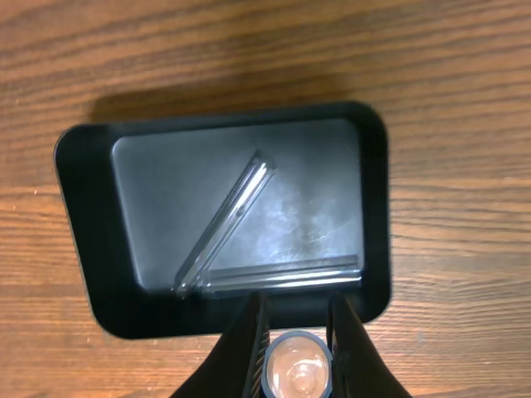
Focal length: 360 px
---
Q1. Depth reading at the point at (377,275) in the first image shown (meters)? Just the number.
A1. 0.229

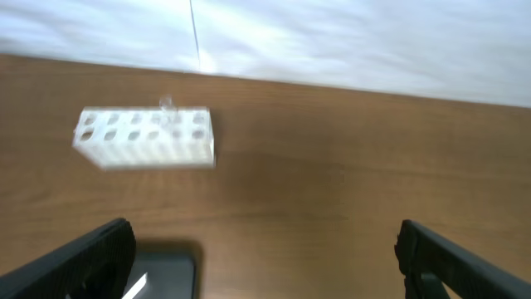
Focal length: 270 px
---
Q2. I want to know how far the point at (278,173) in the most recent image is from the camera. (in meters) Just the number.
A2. 0.460

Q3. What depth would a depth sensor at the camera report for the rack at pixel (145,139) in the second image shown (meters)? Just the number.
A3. 0.375

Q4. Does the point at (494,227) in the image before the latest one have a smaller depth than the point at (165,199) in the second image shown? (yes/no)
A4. Yes

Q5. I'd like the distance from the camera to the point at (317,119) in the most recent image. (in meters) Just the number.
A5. 0.516

